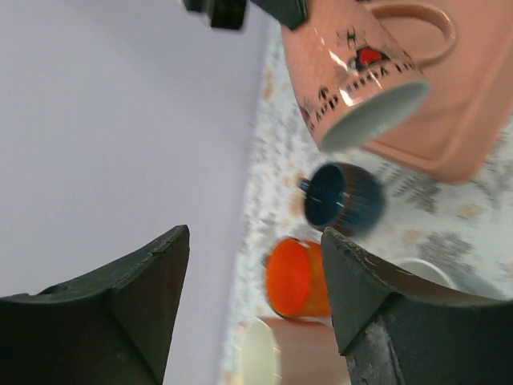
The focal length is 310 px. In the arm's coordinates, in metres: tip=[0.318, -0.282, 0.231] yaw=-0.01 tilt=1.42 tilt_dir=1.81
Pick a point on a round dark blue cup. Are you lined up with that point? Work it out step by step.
Round dark blue cup: pixel (345, 198)
Where the gripper would land if it went straight down: (481, 277)
Gap right in the image ≈ -0.078 m
Gap up in the image ≈ 0.084 m
Image right, in the arm's axes = (cos(yaw), sin(yaw)) = (cos(-0.01), sin(-0.01)) = (1.000, -0.010)
Image up, in the arm's axes = (-sin(yaw), cos(yaw)) = (0.010, 1.000)
Move = gap right × image right + gap up × image up = -0.078 × (1.000, -0.010) + 0.084 × (0.010, 1.000) = (-0.077, 0.085) m
New position = tip + move = (0.318, -0.282) + (-0.077, 0.085) = (0.241, -0.197) m
Length of the move = √((-0.077)² + 0.085²) = 0.115 m
Lined up (within 0.02 m)? 0.115 ≥ 0.02, so no
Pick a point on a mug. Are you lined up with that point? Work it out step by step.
Mug: pixel (357, 83)
Where the gripper would land if it went straight down: (481, 277)
Gap right in the image ≈ 0.046 m, after correcting for the viewing angle (in raw pixels, the point is left of the landing spot)
Gap up in the image ≈ 0.074 m
Image right, in the arm's axes = (cos(yaw), sin(yaw)) = (cos(-0.01), sin(-0.01)) = (1.000, -0.010)
Image up, in the arm's axes = (-sin(yaw), cos(yaw)) = (0.010, 1.000)
Move = gap right × image right + gap up × image up = 0.046 × (1.000, -0.010) + 0.074 × (0.010, 1.000) = (0.047, 0.074) m
New position = tip + move = (0.318, -0.282) + (0.047, 0.074) = (0.365, -0.208) m
Length of the move = √(0.047² + 0.074²) = 0.088 m
Lined up (within 0.02 m)? 0.088 ≥ 0.02, so no
